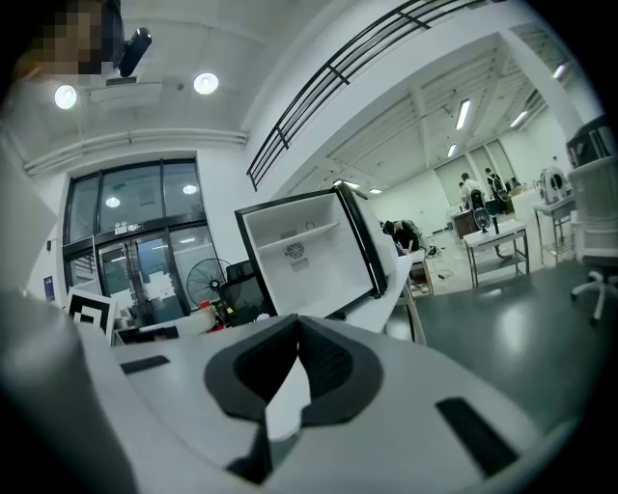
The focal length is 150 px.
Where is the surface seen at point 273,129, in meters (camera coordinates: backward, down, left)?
(-2.605, -2.495, 0.609)

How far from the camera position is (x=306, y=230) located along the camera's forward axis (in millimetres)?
743

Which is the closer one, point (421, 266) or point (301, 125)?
point (421, 266)

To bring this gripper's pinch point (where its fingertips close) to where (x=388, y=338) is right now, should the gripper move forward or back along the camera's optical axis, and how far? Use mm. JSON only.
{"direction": "back", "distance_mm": 41}

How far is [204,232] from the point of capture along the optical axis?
9.792ft

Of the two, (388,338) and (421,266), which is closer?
(388,338)

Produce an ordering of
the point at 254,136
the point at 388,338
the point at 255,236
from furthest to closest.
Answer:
the point at 254,136, the point at 255,236, the point at 388,338

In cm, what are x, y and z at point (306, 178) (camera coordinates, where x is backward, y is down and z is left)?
(-304.8, -151.2, -9.3)

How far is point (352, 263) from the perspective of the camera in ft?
2.02

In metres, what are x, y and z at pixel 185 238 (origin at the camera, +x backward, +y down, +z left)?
(-2.705, -0.168, 2.546)

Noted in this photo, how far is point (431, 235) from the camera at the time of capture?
402.3 centimetres

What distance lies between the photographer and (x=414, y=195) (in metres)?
4.21

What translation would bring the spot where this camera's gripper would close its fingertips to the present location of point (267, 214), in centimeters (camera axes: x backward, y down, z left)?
(-40.6, -16.8, 11.7)

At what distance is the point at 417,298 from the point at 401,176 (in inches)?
177.45

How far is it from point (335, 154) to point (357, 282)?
282.1 cm

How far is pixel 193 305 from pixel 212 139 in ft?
13.70

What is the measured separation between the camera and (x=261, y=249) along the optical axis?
0.50 meters

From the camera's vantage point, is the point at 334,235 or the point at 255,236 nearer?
the point at 255,236

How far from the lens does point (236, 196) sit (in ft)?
10.91

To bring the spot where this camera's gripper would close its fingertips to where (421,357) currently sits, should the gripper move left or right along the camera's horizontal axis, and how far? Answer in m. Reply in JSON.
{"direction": "right", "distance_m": 0.060}

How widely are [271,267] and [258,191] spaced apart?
126.59 inches

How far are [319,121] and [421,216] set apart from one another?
4622 mm

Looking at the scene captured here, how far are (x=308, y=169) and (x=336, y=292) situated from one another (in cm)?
244.1

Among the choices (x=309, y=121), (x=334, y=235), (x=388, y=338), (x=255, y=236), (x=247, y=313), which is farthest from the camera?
(x=309, y=121)

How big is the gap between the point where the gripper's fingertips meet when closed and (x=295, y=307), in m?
0.59

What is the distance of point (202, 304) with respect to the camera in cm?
36.0

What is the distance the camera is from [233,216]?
3170mm
